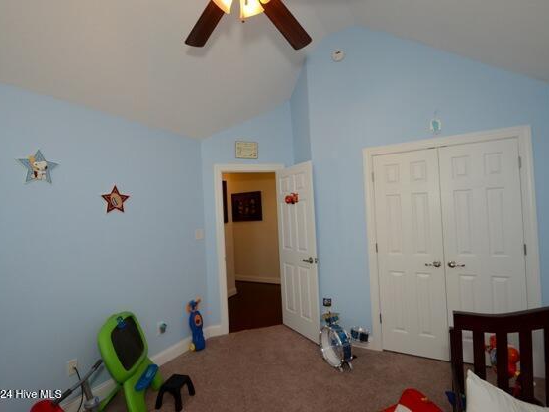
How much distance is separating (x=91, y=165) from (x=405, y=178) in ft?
8.91

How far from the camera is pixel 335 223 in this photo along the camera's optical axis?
2.77 m

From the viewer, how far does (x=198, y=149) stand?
3194 millimetres

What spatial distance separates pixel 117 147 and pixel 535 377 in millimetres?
3993

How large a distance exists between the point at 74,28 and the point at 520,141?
10.8 ft

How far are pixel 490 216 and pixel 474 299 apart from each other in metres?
0.73

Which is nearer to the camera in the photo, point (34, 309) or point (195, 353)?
point (34, 309)

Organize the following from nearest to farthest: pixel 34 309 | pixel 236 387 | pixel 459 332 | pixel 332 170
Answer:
pixel 459 332
pixel 34 309
pixel 236 387
pixel 332 170

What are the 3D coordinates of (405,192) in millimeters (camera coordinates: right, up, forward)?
(1249, 127, 2429)

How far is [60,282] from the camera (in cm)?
199

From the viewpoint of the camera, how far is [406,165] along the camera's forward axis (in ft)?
7.94

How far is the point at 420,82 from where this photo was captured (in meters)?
2.37

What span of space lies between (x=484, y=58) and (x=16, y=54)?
333 cm

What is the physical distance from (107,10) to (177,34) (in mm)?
450

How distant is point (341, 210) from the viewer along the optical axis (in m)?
2.72

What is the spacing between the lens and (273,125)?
334 centimetres

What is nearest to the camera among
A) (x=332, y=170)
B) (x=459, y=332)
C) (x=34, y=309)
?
(x=459, y=332)

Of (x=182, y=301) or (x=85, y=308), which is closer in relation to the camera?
(x=85, y=308)

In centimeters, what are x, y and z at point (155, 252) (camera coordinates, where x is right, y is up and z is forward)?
(-115, -45, 267)

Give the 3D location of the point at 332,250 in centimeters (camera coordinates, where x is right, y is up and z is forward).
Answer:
(64, -47, 279)

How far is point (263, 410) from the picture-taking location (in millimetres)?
1903

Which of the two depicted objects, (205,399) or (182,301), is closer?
(205,399)

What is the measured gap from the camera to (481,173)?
7.00ft
